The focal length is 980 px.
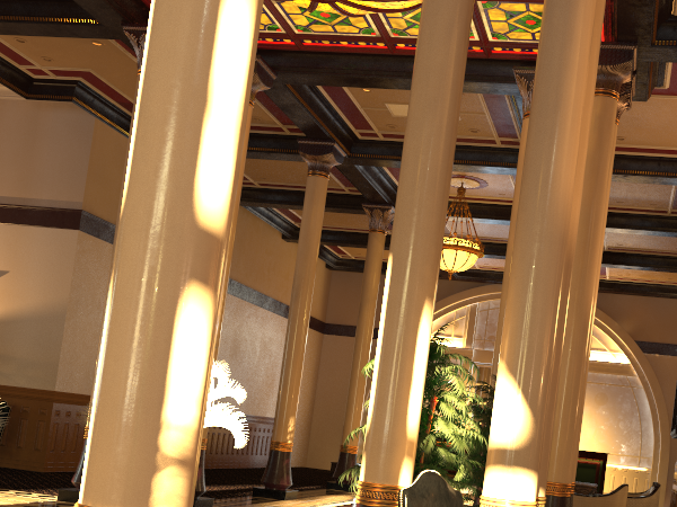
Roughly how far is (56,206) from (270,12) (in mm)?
6234

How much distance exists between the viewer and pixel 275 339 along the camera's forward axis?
2585cm

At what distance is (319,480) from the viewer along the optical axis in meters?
22.4

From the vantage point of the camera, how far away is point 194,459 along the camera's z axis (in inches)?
124

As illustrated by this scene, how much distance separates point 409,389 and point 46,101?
12.9 m

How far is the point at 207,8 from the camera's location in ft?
10.8

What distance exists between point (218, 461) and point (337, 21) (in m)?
13.0

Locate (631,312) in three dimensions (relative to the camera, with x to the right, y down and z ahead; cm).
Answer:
(833, 163, 2719)

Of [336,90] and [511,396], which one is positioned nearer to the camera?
[511,396]

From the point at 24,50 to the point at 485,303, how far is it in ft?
53.2

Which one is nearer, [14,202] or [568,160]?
[568,160]

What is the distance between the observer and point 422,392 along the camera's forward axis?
642cm

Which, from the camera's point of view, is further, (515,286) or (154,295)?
(515,286)

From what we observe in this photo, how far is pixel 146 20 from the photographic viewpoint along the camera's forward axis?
13.2 meters

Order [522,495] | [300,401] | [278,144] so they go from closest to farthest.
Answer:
[522,495] < [278,144] < [300,401]

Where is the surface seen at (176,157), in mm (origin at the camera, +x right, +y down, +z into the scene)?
(-495, -289, 3189)

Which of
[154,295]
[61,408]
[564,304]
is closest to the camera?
[154,295]

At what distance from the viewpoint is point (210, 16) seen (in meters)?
3.27

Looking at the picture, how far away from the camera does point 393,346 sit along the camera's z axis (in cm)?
638

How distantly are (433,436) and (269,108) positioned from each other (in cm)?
1032

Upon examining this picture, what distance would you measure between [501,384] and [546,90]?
1.93m

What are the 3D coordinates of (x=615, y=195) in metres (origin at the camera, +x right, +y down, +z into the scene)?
(5.22, -1.11, 18.40)

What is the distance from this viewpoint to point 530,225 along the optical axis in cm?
630
